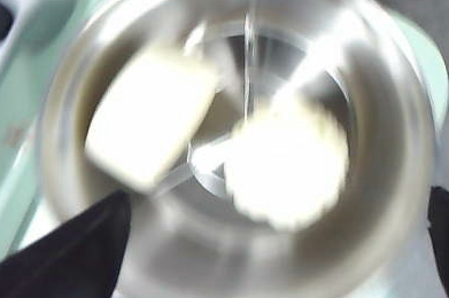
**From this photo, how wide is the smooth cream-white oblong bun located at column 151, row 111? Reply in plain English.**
The smooth cream-white oblong bun located at column 151, row 111 is approximately 4.1 centimeters in width.

